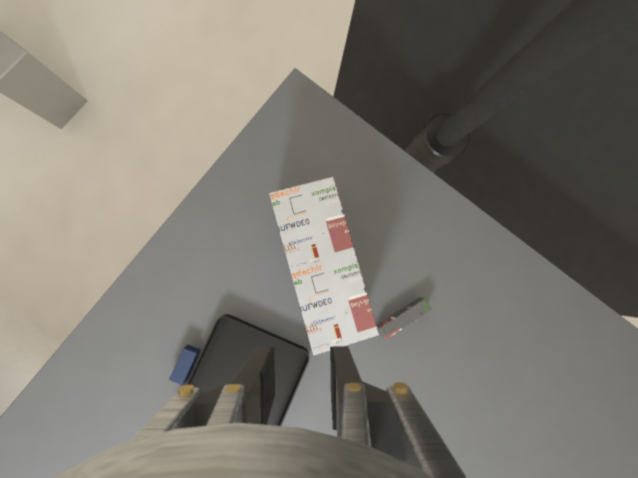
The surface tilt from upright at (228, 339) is 90°.
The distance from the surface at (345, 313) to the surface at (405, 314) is 6.2 in.
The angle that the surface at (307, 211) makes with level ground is 0°.
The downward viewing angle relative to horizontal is 83°.
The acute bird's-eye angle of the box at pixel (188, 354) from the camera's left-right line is 67°.
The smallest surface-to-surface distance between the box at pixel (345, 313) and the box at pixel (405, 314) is 1.2 in.
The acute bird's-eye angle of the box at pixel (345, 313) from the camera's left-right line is 74°.
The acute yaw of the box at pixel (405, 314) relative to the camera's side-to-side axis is 31°.
